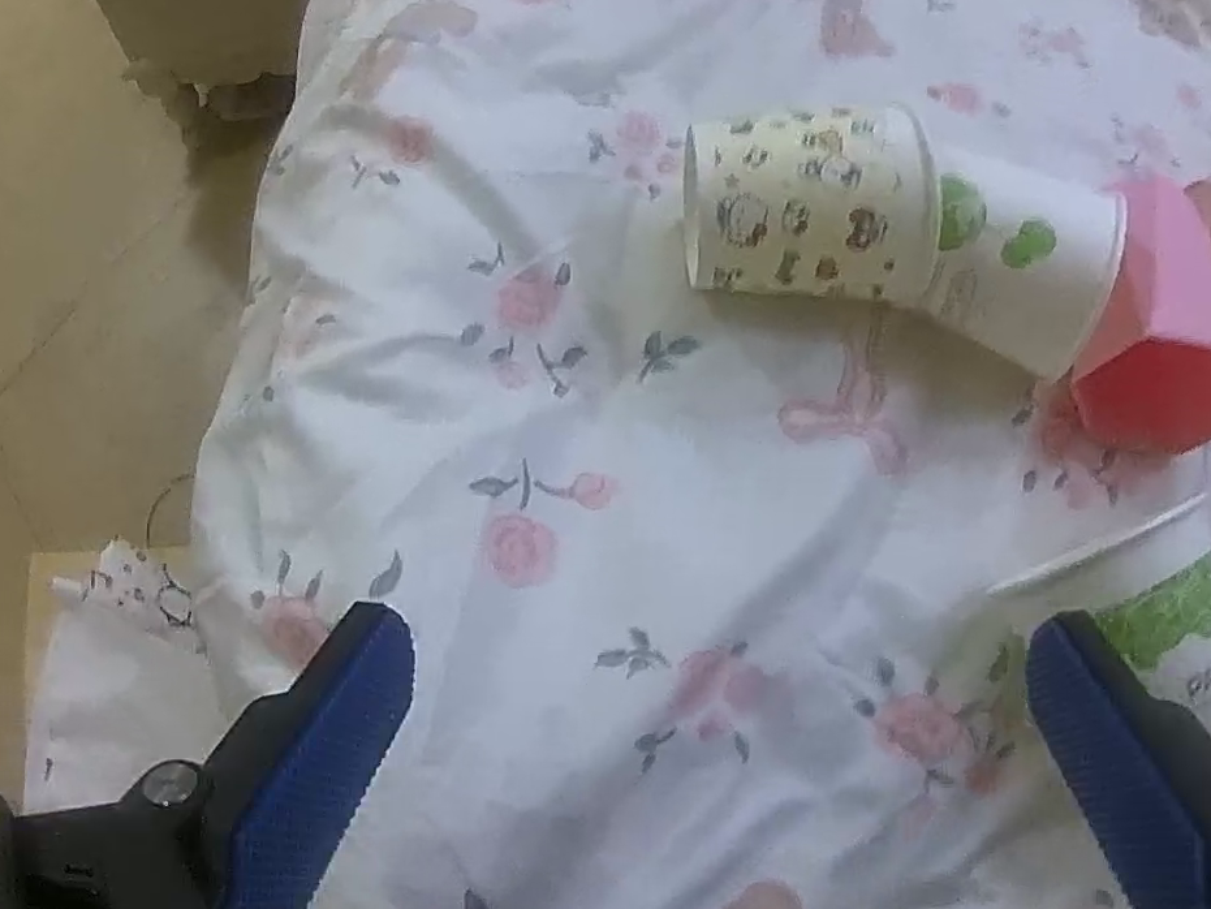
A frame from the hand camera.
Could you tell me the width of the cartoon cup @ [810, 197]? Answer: The cartoon cup @ [810, 197] is roughly 7.4 cm across.
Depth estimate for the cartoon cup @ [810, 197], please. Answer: The camera sees the cartoon cup @ [810, 197] at a depth of 22.5 cm.
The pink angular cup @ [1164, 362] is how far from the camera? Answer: The depth of the pink angular cup @ [1164, 362] is 22.9 cm.
